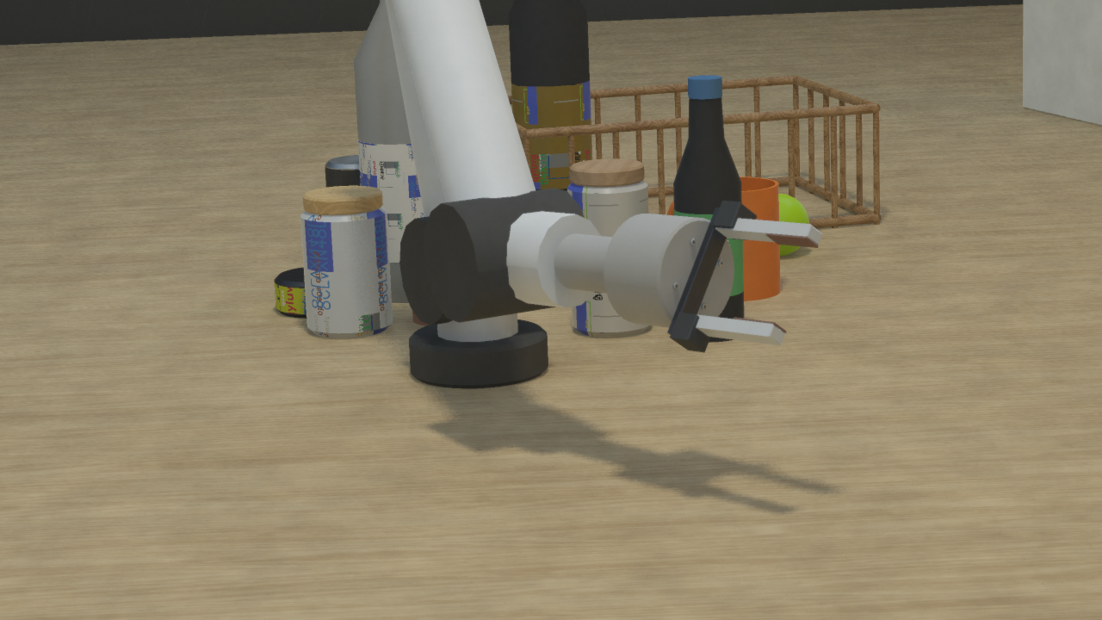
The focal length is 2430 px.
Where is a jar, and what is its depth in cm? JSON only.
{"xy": [346, 262], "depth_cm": 219.2}
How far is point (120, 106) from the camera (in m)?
3.81
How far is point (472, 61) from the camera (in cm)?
191.6
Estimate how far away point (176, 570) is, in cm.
159.0
